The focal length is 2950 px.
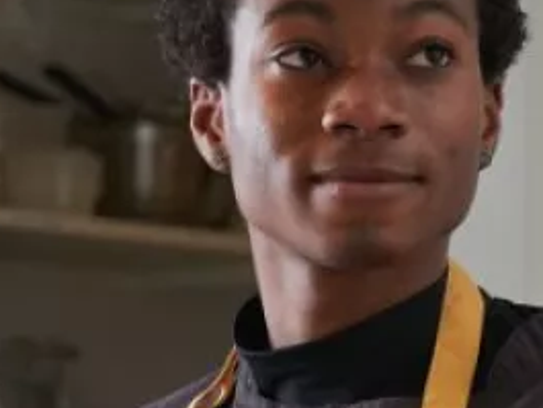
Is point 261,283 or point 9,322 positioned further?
point 9,322

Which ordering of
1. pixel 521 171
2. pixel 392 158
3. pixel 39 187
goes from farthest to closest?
pixel 39 187
pixel 521 171
pixel 392 158

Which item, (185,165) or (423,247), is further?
(185,165)

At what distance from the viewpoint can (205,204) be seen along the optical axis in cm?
375

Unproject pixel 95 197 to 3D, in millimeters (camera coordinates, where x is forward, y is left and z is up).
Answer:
(3656, 218, 8)

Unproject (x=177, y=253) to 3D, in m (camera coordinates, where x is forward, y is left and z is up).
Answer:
(3.73, 0.12, -0.06)

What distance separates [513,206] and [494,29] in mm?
1170

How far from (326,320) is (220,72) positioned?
0.18 m

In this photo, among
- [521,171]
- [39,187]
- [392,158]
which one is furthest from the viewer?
[39,187]

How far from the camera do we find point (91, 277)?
12.5 ft

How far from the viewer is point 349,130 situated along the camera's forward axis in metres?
1.55

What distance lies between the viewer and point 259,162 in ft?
5.24

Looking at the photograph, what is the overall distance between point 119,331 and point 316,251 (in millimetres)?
2283

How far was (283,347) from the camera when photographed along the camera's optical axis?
163cm

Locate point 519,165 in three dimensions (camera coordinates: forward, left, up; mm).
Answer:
(2826, -238, 37)

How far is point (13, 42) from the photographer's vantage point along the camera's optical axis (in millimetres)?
3677

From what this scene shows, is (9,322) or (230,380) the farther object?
(9,322)

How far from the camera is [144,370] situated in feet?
12.7

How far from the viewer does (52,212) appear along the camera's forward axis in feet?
11.8

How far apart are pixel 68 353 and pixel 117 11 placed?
47 cm

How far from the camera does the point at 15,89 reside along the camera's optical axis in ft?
11.9

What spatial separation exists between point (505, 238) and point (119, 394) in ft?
3.64

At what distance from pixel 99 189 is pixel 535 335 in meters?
2.10
